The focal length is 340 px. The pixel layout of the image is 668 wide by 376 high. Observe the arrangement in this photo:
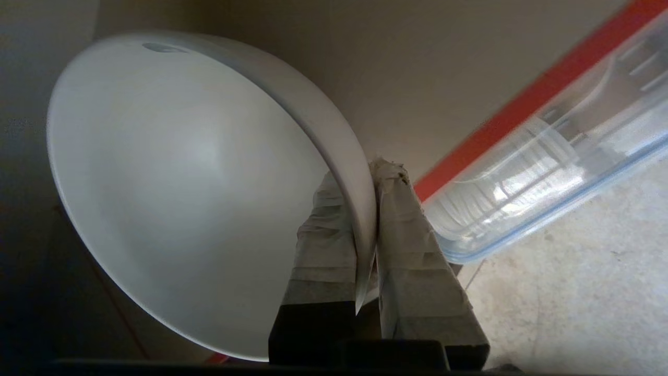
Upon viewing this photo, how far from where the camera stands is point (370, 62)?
144 mm

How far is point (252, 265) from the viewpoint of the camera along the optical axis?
18.4cm

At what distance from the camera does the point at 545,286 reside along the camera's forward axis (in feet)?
1.884

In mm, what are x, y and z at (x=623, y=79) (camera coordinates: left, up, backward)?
(-211, 81, -245)

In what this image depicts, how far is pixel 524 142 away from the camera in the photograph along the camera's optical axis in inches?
11.66

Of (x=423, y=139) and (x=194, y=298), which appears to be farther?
(x=194, y=298)

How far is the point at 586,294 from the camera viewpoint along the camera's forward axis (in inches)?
21.28

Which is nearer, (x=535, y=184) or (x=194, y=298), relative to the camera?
(x=194, y=298)

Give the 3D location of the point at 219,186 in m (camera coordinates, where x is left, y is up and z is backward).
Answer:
(0.064, 0.001, -0.183)

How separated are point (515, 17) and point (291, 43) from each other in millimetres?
96

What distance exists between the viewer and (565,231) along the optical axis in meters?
0.537

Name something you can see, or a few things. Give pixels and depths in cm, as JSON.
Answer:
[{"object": "dish", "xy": [172, 199], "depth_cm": 17.7}]

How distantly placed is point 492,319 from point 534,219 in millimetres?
424

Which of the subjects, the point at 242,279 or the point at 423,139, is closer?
the point at 423,139

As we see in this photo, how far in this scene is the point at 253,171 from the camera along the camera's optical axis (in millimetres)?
180

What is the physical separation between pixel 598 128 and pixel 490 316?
487 millimetres

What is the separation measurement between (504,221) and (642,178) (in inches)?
12.98

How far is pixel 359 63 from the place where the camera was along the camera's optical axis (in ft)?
0.481
